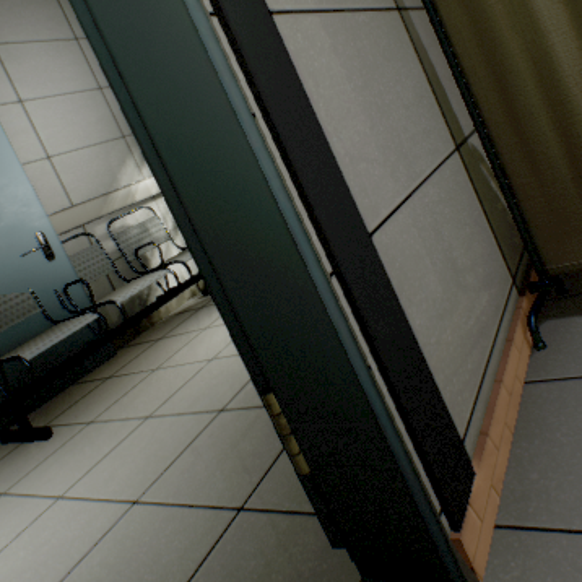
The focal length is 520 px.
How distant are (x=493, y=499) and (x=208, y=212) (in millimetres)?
852

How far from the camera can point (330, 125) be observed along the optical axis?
104cm

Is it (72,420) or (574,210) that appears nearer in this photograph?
(574,210)

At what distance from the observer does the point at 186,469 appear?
6.43 feet

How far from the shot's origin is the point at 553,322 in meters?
1.76

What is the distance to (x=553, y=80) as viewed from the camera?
1.41 m

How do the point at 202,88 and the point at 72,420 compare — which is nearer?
the point at 202,88

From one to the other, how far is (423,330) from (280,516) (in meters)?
0.68

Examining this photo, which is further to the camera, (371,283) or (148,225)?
(148,225)

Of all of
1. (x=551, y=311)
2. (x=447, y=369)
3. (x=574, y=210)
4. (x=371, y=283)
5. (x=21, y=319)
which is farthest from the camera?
(x=21, y=319)

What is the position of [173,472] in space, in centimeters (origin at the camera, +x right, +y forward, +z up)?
(-42, 198, -63)

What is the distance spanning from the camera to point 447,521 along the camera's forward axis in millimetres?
1061

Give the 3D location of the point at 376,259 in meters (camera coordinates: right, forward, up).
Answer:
(0.17, 1.03, 0.07)

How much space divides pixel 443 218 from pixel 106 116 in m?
3.96

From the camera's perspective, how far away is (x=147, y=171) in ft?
15.6

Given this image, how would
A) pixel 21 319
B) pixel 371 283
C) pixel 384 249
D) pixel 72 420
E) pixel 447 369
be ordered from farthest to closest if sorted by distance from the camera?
pixel 21 319, pixel 72 420, pixel 447 369, pixel 384 249, pixel 371 283

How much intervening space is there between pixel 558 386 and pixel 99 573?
4.53 feet

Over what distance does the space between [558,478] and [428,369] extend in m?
0.38

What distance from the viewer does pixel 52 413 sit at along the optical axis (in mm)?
3363

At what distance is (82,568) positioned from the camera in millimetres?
1690

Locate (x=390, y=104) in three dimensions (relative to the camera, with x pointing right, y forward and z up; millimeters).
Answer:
(265, 1324, 497)

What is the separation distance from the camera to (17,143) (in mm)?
3795

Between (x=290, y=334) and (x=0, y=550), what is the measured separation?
5.59 ft
